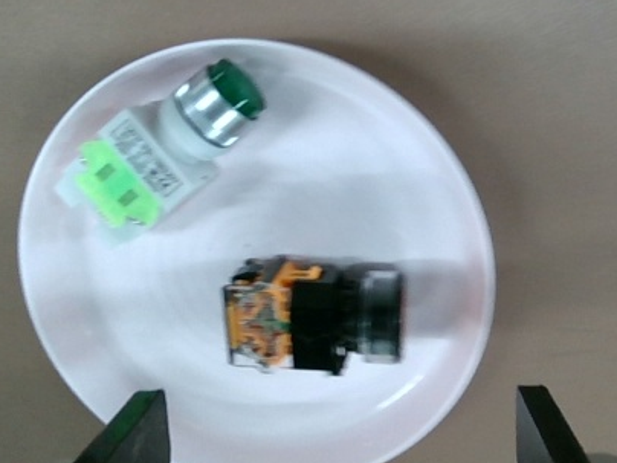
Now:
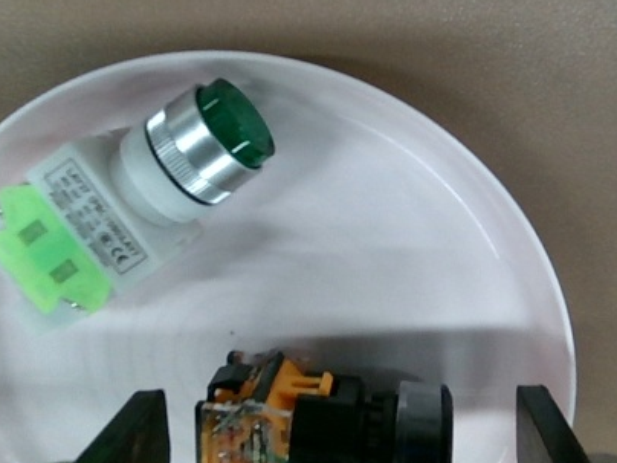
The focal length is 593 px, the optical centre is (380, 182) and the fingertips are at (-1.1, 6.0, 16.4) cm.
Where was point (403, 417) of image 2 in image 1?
[370, 293]
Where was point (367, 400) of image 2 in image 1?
[344, 283]
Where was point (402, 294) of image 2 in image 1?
[368, 209]
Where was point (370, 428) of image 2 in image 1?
[345, 300]
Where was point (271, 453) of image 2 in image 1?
[277, 319]
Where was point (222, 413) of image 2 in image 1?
[242, 291]
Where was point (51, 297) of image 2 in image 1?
[120, 216]
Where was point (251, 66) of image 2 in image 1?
[246, 49]
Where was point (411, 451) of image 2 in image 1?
[375, 314]
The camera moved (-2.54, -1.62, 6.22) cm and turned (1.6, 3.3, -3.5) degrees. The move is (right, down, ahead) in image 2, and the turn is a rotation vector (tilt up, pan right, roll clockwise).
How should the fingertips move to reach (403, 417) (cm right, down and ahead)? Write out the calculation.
Same point in image 1: (370, 293)
Lens distortion: small
With the camera's turn undone = (370, 293) rotated by (-1.6, -3.3, 3.5) degrees = (328, 309)
Parallax in y = 309 - 417 = -108 px
Pixels from centre = 309 - 182 = 127 px
Depth = (focal length * move down - pixels from centre * move ahead) / parallax = (593 * (-1.62) - 127 * 6.22) / (-108) = (-960.66 - 789.94) / (-108) = -1750.6 / (-108) = 16.2 cm
Right of the camera = (x - centre x) * depth / focal length = (403 - 380) * 16.2 / 593 = 0.6 cm
Down from the camera = (y - centre y) * depth / focal length = (417 - 182) * 16.2 / 593 = 6.4 cm
Offset = (right, down, depth) - fingertips = (0.6, 6.4, 16.2) - (-1.1, 6.0, 16.4) = (1.7, 0.4, -0.2) cm
Is that point where the fingertips would close? yes
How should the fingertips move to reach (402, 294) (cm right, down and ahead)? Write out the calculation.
Same point in image 1: (368, 209)
Lens distortion: small
With the camera's turn undone = (368, 209) rotated by (-1.6, -3.3, 3.5) degrees = (332, 224)
Parallax in x = 332 - 402 = -70 px
Pixels from centre = 332 - 380 = -48 px
Depth = (focal length * move right - pixels from centre * move ahead) / parallax = (593 * (-2.54) - (-48) * 6.22) / (-70) = (-1506.22 - (-298.56)) / (-70) = -1207.66 / (-70) = 17.3 cm
Right of the camera = (x - centre x) * depth / focal length = (402 - 380) * 17.3 / 593 = 0.6 cm
Down from the camera = (y - centre y) * depth / focal length = (294 - 182) * 17.3 / 593 = 3.3 cm
Offset = (right, down, depth) - fingertips = (0.6, 3.3, 17.3) - (-1.1, 6.0, 16.4) = (1.7, -2.7, 0.9) cm
Is that point where the fingertips would close? no
